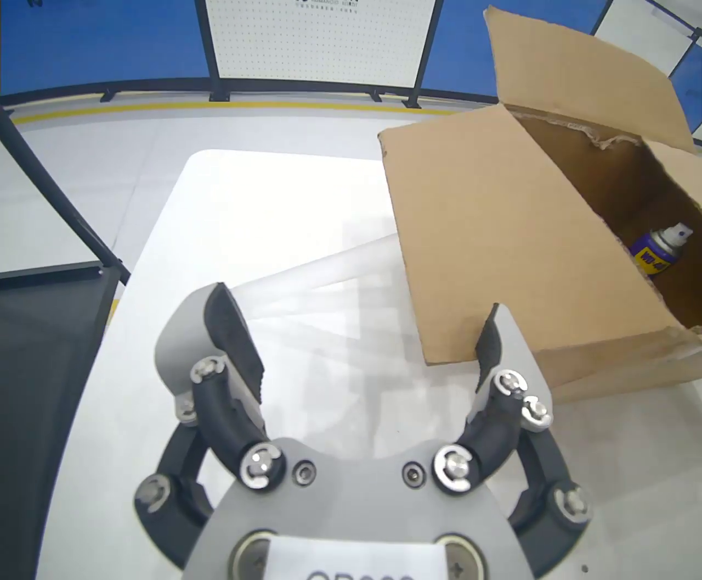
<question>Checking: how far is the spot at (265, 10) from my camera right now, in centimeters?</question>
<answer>Approx. 148.5 cm.</answer>
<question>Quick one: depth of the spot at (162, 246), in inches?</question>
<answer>Approx. 11.7 in.</answer>
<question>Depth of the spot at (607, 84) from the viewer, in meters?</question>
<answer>Approx. 0.259 m.</answer>
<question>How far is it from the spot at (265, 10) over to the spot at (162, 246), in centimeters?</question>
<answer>Approx. 207.9 cm.</answer>
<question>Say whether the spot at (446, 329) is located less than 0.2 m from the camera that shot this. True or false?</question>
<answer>True.</answer>
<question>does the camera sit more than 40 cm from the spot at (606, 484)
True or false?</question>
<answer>False.</answer>
